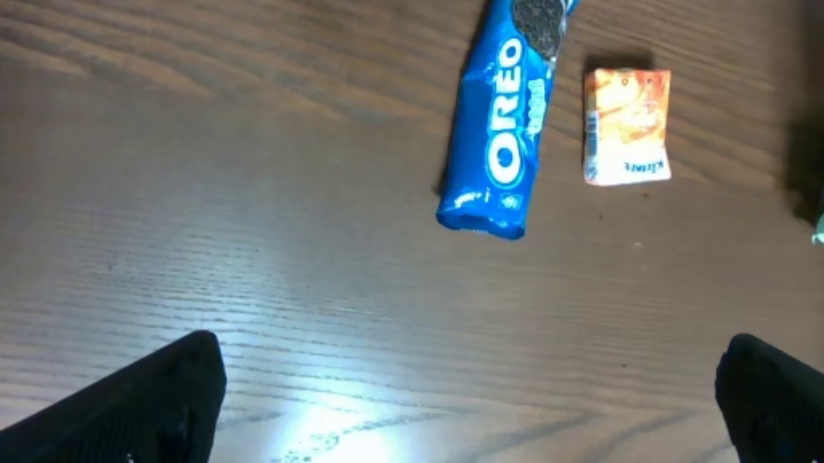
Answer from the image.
Q1. Is the 3.4 inches opening of the gripper too small for the orange packet?
A1. no

Q2. As the camera sees it, how much left or right, up or down, and forward or back does the barcode at pixel (590,114) need to travel to get to the orange packet at pixel (627,94)?
A2. 0.9 inches to the right, 0.5 inches up, 0.3 inches back

